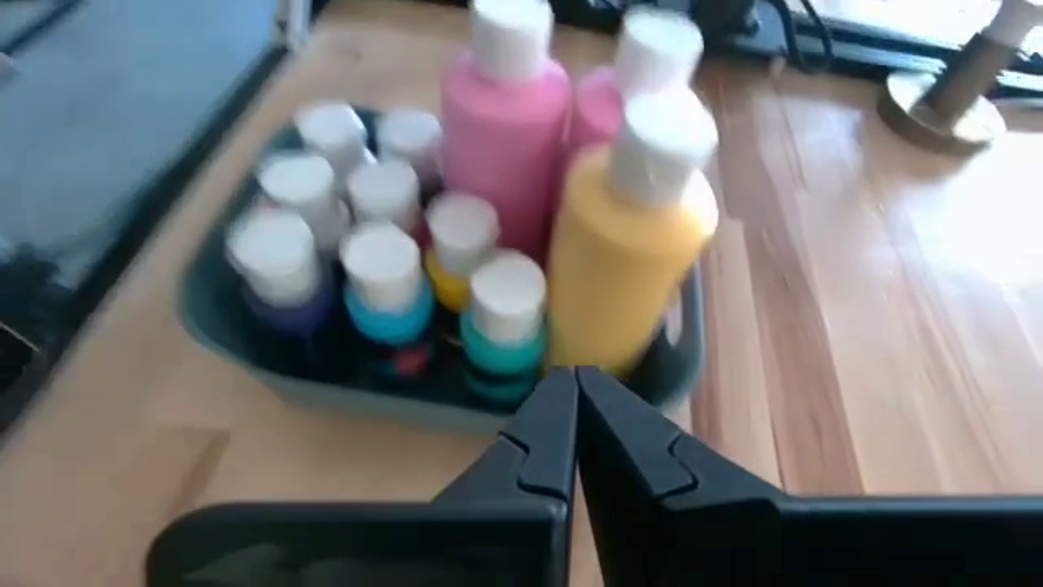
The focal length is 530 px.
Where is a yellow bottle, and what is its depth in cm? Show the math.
Pixel: (636, 227)
Opposite edges: (559, 212), (702, 246)
Apparent span = sqrt((702 - 559)^2 + (246 - 212)^2) = 147 px
Real span: about 4.6 cm
Distance from the camera = focal length * real span / apparent span = 530 * 4.6 / 147 = 16.6 cm
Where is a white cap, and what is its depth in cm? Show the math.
Pixel: (509, 284)
Opposite edges: (507, 250), (507, 343)
Apparent span = 343 - 250 = 93 px
Real span: about 3.5 cm
Distance from the camera = focal length * real span / apparent span = 530 * 3.5 / 93 = 19.9 cm
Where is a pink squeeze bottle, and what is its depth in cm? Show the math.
Pixel: (506, 82)
Opposite edges: (444, 127), (563, 130)
Apparent span = sqrt((563 - 444)^2 + (130 - 127)^2) = 119 px
Real span: about 4.5 cm
Distance from the camera = focal length * real span / apparent span = 530 * 4.5 / 119 = 20.0 cm
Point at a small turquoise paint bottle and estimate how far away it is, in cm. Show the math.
Pixel: (501, 320)
Opposite edges: (460, 328), (545, 328)
Apparent span = 545 - 460 = 85 px
Real span: about 3.3 cm
Distance from the camera = focal length * real span / apparent span = 530 * 3.3 / 85 = 20.6 cm
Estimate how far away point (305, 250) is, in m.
0.187
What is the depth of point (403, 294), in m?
0.194
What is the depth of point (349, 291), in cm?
20.2
